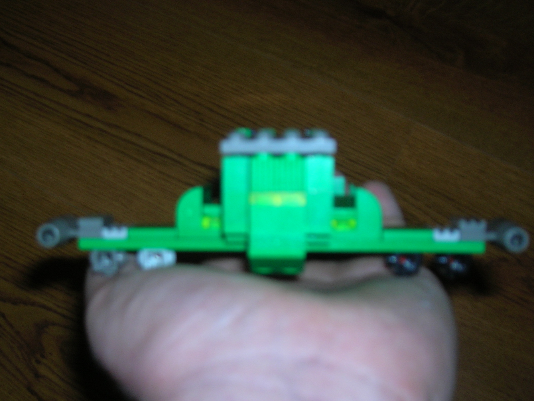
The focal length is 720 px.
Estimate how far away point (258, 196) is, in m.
0.217
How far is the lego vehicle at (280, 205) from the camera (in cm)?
24.1
